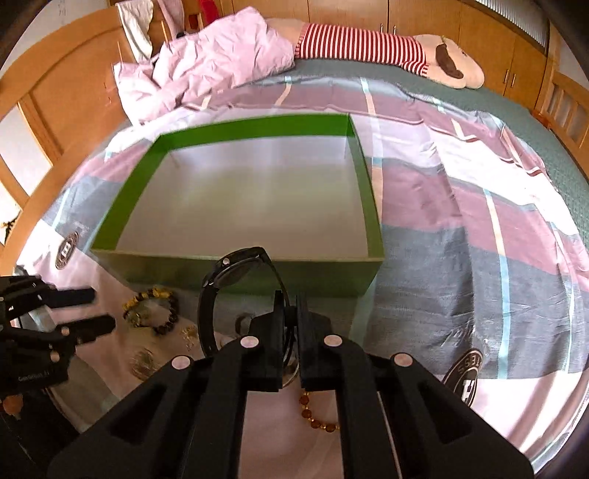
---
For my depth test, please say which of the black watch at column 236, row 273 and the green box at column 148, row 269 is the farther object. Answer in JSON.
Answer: {"value": "green box"}
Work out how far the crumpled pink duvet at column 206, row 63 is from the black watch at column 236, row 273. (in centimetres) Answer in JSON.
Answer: {"value_cm": 65.5}
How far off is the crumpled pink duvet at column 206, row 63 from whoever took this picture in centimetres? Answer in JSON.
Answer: {"value_cm": 46.3}
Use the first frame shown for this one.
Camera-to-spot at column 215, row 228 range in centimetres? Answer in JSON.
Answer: {"value_cm": 25.6}
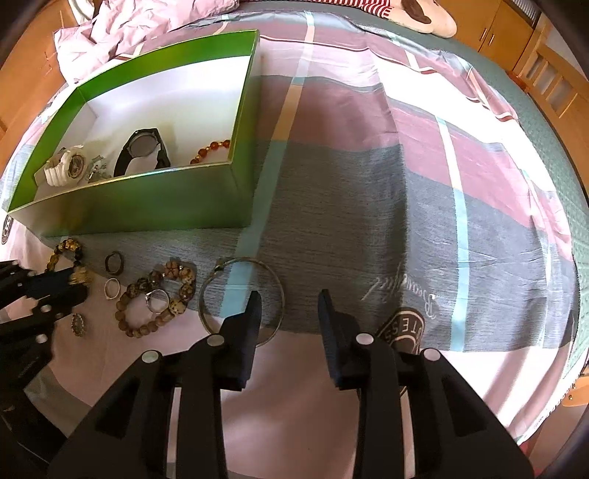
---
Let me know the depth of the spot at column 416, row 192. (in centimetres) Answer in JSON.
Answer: {"value_cm": 17.9}
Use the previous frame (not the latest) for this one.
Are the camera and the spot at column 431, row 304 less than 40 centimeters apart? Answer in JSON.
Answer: {"value": true}
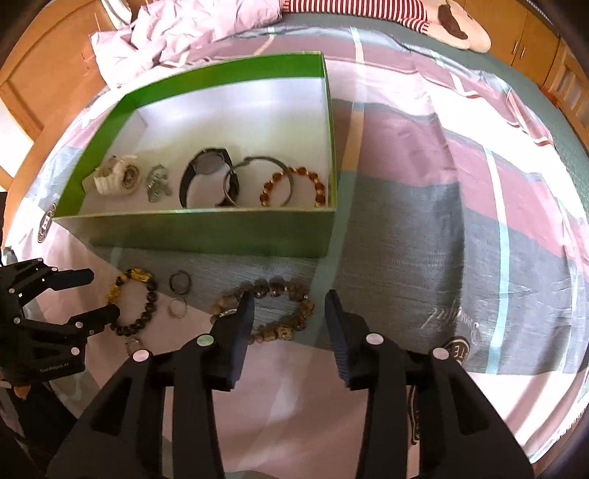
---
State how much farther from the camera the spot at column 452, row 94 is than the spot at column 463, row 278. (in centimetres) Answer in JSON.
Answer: {"value_cm": 12.7}
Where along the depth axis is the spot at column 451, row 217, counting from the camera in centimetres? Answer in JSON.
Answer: {"value_cm": 15.7}
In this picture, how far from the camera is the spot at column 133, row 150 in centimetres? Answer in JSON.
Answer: {"value_cm": 25.3}
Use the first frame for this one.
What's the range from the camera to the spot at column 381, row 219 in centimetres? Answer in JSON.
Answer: {"value_cm": 24.4}
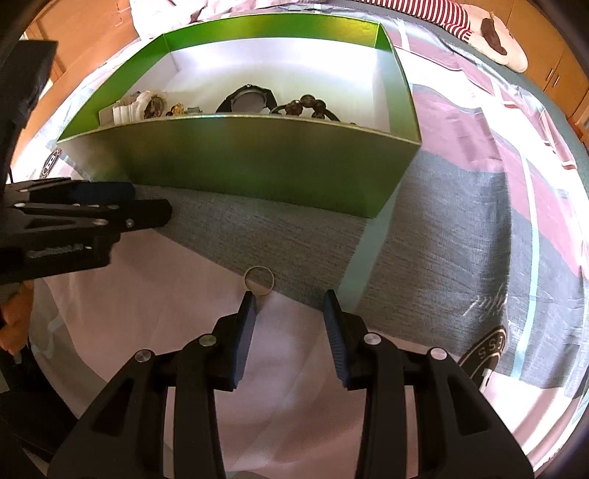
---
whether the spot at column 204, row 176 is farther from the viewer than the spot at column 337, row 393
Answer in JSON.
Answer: {"value": true}
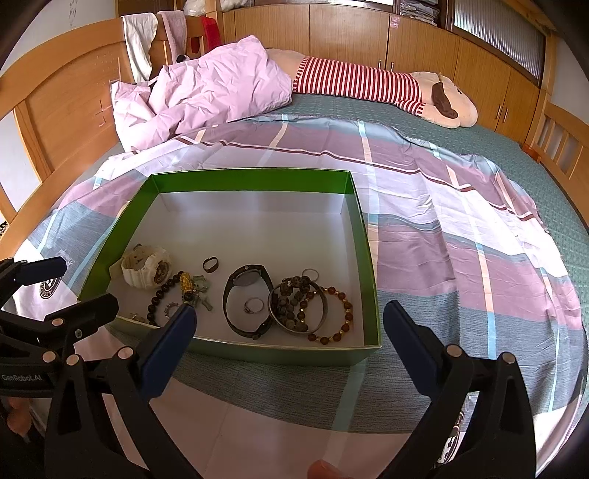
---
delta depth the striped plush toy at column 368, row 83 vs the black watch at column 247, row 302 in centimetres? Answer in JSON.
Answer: {"value_cm": 48.7}
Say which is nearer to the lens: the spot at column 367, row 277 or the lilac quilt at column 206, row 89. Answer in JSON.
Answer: {"value": "spot at column 367, row 277"}
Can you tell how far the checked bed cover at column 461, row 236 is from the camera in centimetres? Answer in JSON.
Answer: {"value_cm": 28.5}
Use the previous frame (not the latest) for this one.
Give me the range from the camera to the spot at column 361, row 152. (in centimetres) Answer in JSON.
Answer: {"value_cm": 9.0}
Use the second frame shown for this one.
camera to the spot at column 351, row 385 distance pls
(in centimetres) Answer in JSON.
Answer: {"value_cm": 6.6}
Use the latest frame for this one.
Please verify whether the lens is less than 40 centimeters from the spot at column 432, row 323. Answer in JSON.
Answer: {"value": true}
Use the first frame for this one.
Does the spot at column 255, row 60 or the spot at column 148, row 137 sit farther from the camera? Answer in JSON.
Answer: {"value": "spot at column 255, row 60"}
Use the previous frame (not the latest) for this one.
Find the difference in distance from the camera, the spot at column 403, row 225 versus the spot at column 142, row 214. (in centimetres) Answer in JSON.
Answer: {"value_cm": 2.8}
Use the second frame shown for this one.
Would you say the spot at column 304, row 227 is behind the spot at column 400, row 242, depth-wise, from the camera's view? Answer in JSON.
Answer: {"value": true}
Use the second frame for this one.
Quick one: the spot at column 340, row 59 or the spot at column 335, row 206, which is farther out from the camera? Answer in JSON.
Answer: {"value": "spot at column 340, row 59"}
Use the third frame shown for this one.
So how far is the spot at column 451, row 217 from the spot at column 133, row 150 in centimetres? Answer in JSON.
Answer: {"value_cm": 39.4}
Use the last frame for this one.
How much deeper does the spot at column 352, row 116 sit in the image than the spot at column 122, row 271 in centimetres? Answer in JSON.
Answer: {"value_cm": 40.5}
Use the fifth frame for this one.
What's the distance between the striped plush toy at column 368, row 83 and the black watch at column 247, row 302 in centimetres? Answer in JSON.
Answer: {"value_cm": 92.3}
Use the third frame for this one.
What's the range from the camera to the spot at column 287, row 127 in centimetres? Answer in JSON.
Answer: {"value_cm": 23.1}
